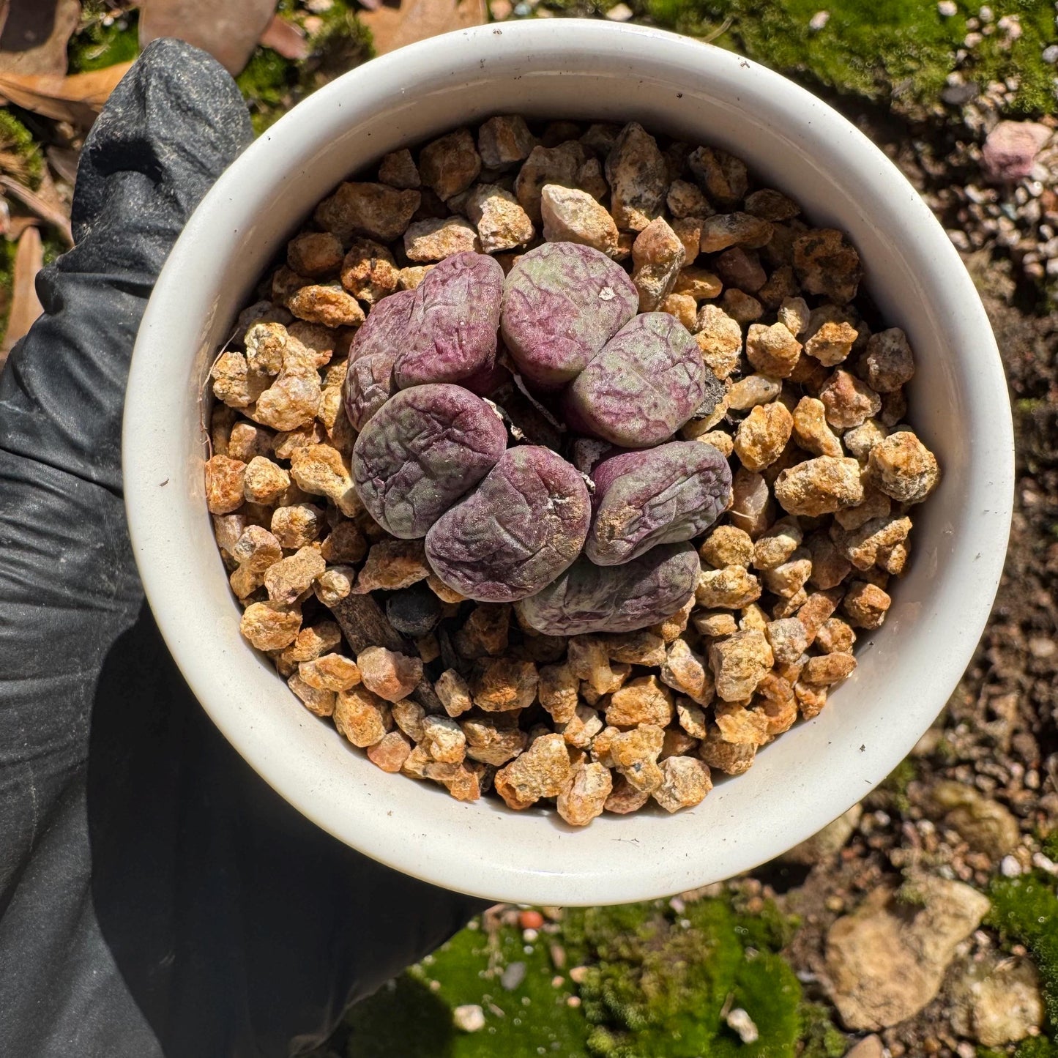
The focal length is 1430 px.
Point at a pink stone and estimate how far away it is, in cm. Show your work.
Position in the image: (1012, 149)
Opposite edges: (985, 175), (1045, 125)
Span in pixels = sqrt((1045 - 985)^2 + (175 - 125)^2) = 78 px
Real span ≈ 1.1 cm
Depth = focal length * real span / span in pixels = 1430 * 1.1 / 78 = 20.2 cm
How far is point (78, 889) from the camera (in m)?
0.179
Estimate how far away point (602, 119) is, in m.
0.150
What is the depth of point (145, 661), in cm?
18.2
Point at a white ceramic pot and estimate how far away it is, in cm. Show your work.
Position in the image: (777, 159)
Opposite edges: (346, 76), (803, 838)
Span in pixels = sqrt((803 - 346)^2 + (838 - 76)^2) = 889 px
Real span ≈ 8.9 cm
Depth = focal length * real span / span in pixels = 1430 * 8.9 / 889 = 14.3 cm
